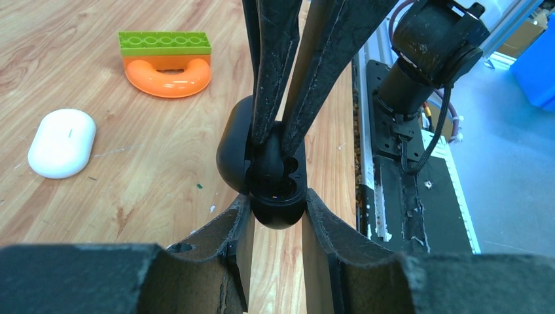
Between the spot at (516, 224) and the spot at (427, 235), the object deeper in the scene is the spot at (516, 224).
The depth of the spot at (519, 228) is 33.1 centimetres.
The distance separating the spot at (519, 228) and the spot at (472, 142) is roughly 13.5 centimetres.
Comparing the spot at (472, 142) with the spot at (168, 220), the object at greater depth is the spot at (472, 142).
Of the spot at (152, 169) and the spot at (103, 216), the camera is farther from the spot at (152, 169).
